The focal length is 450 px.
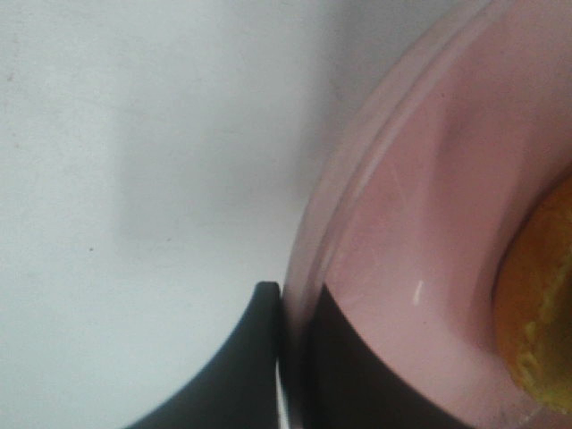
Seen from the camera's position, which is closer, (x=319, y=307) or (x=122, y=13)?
(x=319, y=307)

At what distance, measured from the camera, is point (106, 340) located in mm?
176

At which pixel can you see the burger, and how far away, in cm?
(546, 294), 12.9 cm

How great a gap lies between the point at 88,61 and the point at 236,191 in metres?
0.065

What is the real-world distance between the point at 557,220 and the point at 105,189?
0.146 metres

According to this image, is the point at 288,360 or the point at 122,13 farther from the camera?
the point at 122,13

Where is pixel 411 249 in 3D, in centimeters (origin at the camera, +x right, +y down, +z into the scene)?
(3.5, 1.5, 12.5)

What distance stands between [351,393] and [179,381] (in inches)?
5.49

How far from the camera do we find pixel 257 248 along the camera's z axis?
0.176m

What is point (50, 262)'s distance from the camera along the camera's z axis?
162 millimetres

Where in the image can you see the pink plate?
(403,223)

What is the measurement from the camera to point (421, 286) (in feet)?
0.431

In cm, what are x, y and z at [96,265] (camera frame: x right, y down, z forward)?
(-7.0, 2.5, 16.6)

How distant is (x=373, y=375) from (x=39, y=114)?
13.1cm

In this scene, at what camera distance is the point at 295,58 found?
0.156 metres

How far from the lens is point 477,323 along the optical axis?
5.73 inches

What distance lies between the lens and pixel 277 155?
16.5cm

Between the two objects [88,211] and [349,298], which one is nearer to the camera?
[349,298]

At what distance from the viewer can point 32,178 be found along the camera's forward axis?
15.2 centimetres
